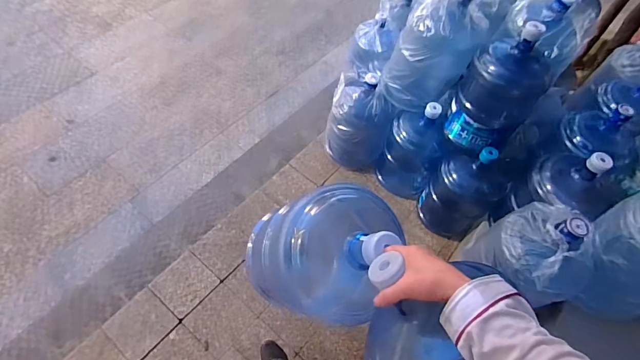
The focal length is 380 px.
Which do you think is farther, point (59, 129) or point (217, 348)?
point (59, 129)

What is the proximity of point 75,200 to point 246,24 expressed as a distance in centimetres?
156.7

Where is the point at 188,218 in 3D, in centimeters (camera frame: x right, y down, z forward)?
(-63.2, 18.7, 182.3)

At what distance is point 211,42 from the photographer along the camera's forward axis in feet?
8.203

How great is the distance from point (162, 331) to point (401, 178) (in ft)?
3.766

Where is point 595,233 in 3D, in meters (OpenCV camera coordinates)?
(0.787, 0.152, 1.081)

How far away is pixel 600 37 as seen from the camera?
2047 mm

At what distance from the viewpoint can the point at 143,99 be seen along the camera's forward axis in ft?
7.285

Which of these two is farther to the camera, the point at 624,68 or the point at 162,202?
the point at 162,202

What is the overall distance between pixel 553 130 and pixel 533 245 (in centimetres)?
66.2

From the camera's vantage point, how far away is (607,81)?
5.055ft

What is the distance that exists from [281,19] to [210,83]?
0.777m

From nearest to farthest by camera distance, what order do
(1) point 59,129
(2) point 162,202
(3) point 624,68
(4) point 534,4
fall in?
(4) point 534,4 < (3) point 624,68 < (2) point 162,202 < (1) point 59,129

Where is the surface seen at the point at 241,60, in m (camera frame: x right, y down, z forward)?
(-0.508, -0.774, 2.454)

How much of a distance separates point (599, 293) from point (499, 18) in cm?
98.8

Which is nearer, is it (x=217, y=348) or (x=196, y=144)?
(x=217, y=348)

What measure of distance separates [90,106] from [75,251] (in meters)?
0.917

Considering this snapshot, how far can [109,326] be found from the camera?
1399 mm

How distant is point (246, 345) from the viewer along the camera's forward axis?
1402 mm

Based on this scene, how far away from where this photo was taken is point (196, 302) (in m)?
1.442

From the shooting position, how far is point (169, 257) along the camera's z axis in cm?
173.2

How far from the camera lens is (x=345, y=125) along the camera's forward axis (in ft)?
5.054

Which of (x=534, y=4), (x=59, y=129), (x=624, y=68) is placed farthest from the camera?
(x=59, y=129)
